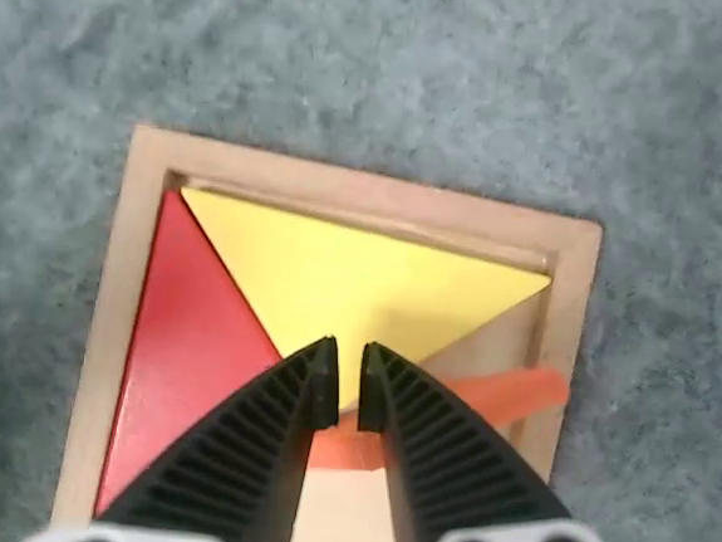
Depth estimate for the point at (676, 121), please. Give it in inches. I'd say 6 inches.
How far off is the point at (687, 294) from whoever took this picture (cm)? I'd say 16 centimeters.
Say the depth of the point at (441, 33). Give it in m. 0.16 meters, roughly.
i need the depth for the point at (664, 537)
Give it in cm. It's roughly 16 centimeters from the lens.
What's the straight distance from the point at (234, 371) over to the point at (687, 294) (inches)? I get 5 inches.
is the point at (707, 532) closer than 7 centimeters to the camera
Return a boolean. false
